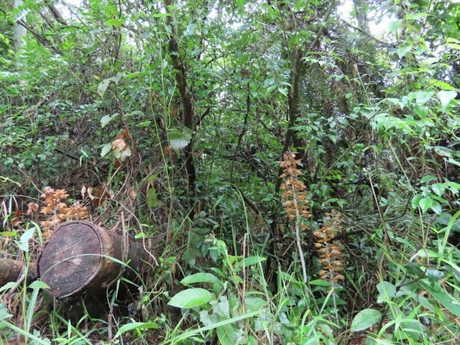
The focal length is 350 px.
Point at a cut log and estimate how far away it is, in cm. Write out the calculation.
Pixel: (85, 258)
Opposite edges: (38, 265), (144, 251)
Span in pixels = sqrt((144 - 38)^2 + (265 - 251)^2) = 107 px
Physical span: about 34.8 cm
Depth = focal length * physical span / span in pixels = 350 * 34.8 / 107 = 113.8 cm
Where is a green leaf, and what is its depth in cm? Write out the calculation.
Pixel: (190, 298)
Opposite edges: (167, 302), (212, 294)
Span in pixels = sqrt((212 - 167)^2 + (302 - 294)^2) = 46 px
Physical span: about 14.2 cm
Depth = focal length * physical span / span in pixels = 350 * 14.2 / 46 = 108.0 cm
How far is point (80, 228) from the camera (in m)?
1.168
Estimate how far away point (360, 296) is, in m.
1.497
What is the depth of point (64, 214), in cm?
140.2
